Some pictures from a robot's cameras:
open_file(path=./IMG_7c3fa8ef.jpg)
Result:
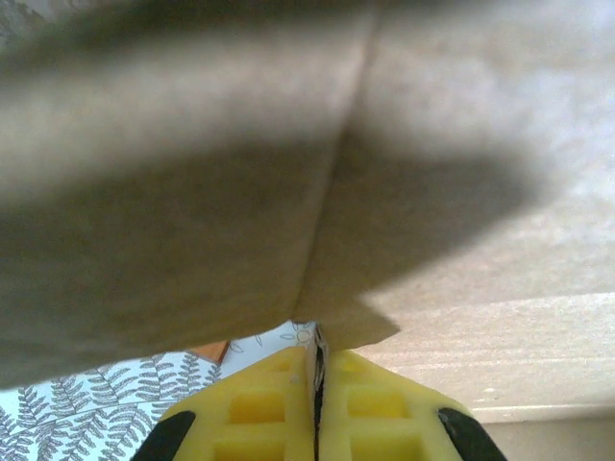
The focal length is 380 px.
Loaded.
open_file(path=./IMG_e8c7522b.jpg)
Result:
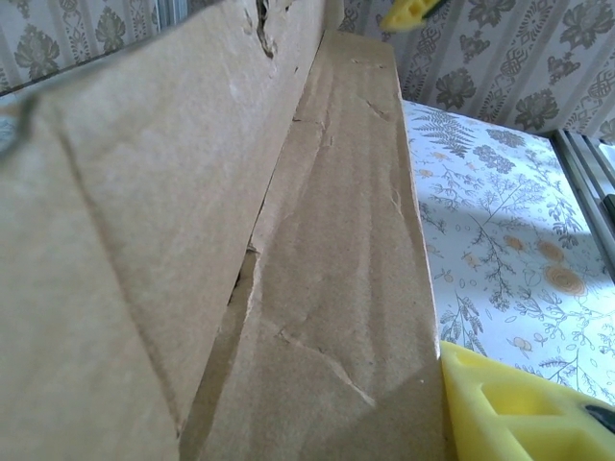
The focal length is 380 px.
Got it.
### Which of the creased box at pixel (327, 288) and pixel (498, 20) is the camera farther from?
That would be pixel (498, 20).

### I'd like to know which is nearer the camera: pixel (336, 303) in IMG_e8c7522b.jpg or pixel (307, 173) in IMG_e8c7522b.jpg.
The nearer one is pixel (336, 303) in IMG_e8c7522b.jpg.

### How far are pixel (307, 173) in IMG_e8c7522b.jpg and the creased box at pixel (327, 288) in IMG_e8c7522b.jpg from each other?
approx 44 millimetres

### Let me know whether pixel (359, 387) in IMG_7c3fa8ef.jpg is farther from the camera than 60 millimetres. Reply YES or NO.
YES

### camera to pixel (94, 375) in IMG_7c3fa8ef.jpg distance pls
I'd estimate 244 millimetres.

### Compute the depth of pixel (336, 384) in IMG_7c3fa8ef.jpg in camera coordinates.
Depth: 72 millimetres.

